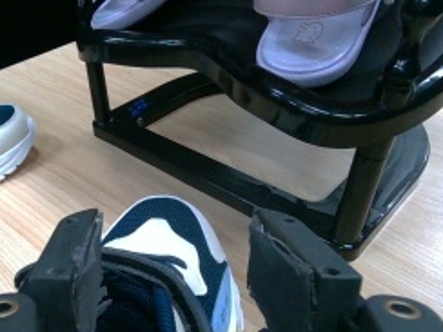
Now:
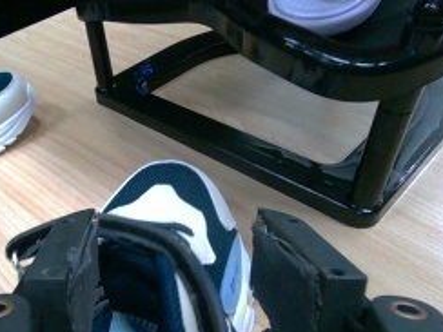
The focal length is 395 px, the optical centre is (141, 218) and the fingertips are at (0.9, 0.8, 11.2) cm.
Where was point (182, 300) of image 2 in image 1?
[178, 330]
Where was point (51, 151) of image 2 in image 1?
[49, 181]
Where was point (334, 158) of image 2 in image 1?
[318, 195]
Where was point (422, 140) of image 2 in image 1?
[398, 181]
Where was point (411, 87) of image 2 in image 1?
[384, 137]
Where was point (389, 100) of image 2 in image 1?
[365, 147]
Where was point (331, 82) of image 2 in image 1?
[313, 129]
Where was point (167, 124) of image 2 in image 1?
[161, 158]
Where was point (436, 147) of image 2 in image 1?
[411, 188]
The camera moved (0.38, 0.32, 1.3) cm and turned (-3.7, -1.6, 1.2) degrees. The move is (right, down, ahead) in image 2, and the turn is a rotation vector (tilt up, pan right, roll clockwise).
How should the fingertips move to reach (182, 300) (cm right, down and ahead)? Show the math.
Same point in image 1: (178, 330)
Lens distortion: small
With the camera's turn undone = (178, 330) rotated by (3.7, 1.6, -1.2) degrees = (191, 302)
Shift in x = 191 - 182 = 9 px, too small to triangulate
Depth by eye: about 10.3 cm
Right of the camera = (x - centre x) * depth / focal length = (182 - 141) * 10.3 / 395 = 1.1 cm
Down from the camera = (y - centre y) * depth / focal length = (300 - 218) * 10.3 / 395 = 2.1 cm
From the fingertips = (right, down, depth) - fingertips = (1.1, 2.1, 10.3) - (0.9, 0.8, 11.2) = (0.2, 1.3, -0.9) cm
Would closing now pinch that exact spot? yes
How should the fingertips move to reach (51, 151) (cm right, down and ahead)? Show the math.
Same point in image 1: (49, 181)
Lens distortion: small
With the camera's turn undone = (49, 181) rotated by (3.7, 1.6, -1.2) degrees = (59, 157)
Shift in x = 59 - 51 = 8 px, too small to triangulate
Depth by eye: about 33.7 cm
Right of the camera = (x - centre x) * depth / focal length = (51 - 141) * 33.7 / 395 = -7.7 cm
Down from the camera = (y - centre y) * depth / focal length = (151 - 218) * 33.7 / 395 = -5.7 cm
From the fingertips = (right, down, depth) - fingertips = (-7.7, -5.7, 33.7) - (0.9, 0.8, 11.2) = (-8.6, -6.5, 22.5) cm
Would closing now pinch that exact spot? no
